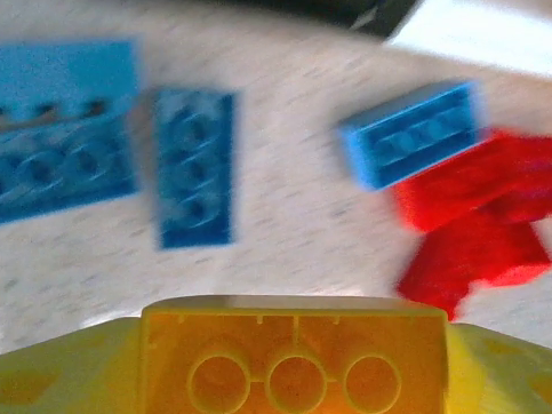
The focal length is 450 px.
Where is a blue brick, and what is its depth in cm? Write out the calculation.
Location: (1, 177)
Opposite edges: (24, 130), (43, 213)
Apparent span = sqrt((43 - 24)^2 + (213 - 130)^2) = 85 px
True span ≈ 3.0 cm
Depth = focal length * true span / apparent span = 450 * 3.0 / 85 = 15.9 cm
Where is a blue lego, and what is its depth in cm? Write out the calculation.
Location: (413, 132)
Opposite edges: (348, 160), (474, 108)
Apparent span = sqrt((474 - 348)^2 + (160 - 108)^2) = 136 px
True span ≈ 6.6 cm
Depth = focal length * true span / apparent span = 450 * 6.6 / 136 = 21.8 cm
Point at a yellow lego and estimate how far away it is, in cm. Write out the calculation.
Location: (247, 376)
Opposite edges: (141, 376), (446, 376)
Apparent span = 446 - 141 = 305 px
True span ≈ 5.8 cm
Depth = focal length * true span / apparent span = 450 * 5.8 / 305 = 8.6 cm
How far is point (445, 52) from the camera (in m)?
0.189
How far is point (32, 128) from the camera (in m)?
0.156
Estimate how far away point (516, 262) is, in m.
0.238
